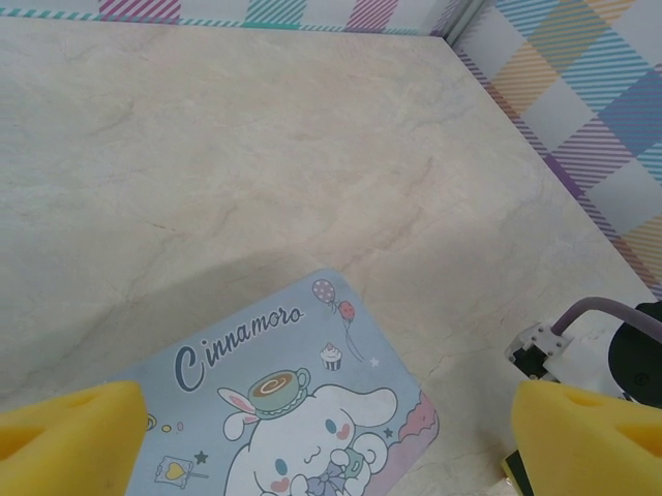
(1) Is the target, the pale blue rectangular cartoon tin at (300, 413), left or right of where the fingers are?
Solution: Left.
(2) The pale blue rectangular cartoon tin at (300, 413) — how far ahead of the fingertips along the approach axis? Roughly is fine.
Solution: About 9 cm.
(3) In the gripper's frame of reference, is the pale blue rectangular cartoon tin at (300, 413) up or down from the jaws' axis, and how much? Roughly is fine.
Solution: Down by 11 cm.
